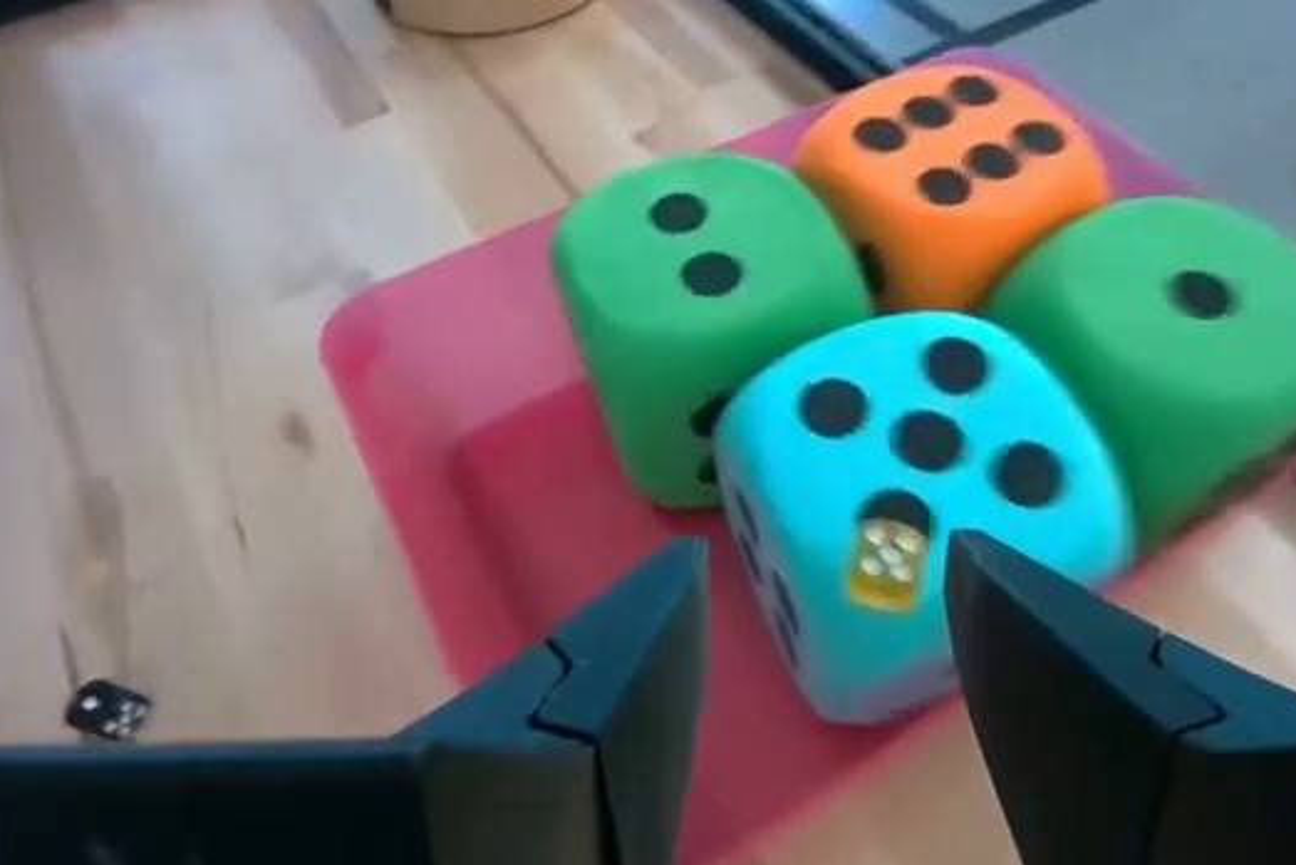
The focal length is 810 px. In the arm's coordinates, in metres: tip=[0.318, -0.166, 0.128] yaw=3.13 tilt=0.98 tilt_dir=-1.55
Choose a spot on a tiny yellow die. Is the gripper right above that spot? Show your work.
Tiny yellow die: pixel (888, 568)
Where the gripper would land: (834, 798)
Error right in the picture ~ 0.012 m
Error up in the picture ~ 0.028 m
Picture right, in the arm's axes = (cos(yaw), sin(yaw)) = (cos(3.13), sin(3.13)) = (-1.000, 0.012)
Picture up, in the arm's axes = (-sin(yaw), cos(yaw)) = (-0.012, -1.000)
Move = error right * picture right + error up * picture up = 0.012 * (-1.000, 0.012) + 0.028 * (-0.012, -1.000) = (-0.012, -0.028) m
Goal = tip + move = (0.318, -0.166) + (-0.012, -0.028) = (0.306, -0.194) m
Distance to move = sqrt((-0.012)**2 + (-0.028)**2) = 0.030 m
Lined up (within 0.02 m)? 0.030 >= 0.02, so no
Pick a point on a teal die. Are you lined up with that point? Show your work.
Teal die: pixel (932, 472)
Where the gripper would land: (834, 798)
Error right in the picture ~ 0.023 m
Error up in the picture ~ 0.050 m
Picture right, in the arm's axes = (cos(yaw), sin(yaw)) = (cos(3.13), sin(3.13)) = (-1.000, 0.012)
Picture up, in the arm's axes = (-sin(yaw), cos(yaw)) = (-0.012, -1.000)
Move = error right * picture right + error up * picture up = 0.023 * (-1.000, 0.012) + 0.050 * (-0.012, -1.000) = (-0.024, -0.050) m
Goal = tip + move = (0.318, -0.166) + (-0.024, -0.050) = (0.294, -0.216) m
Distance to move = sqrt((-0.024)**2 + (-0.050)**2) = 0.055 m
Lined up (within 0.02 m)? 0.055 >= 0.02, so no
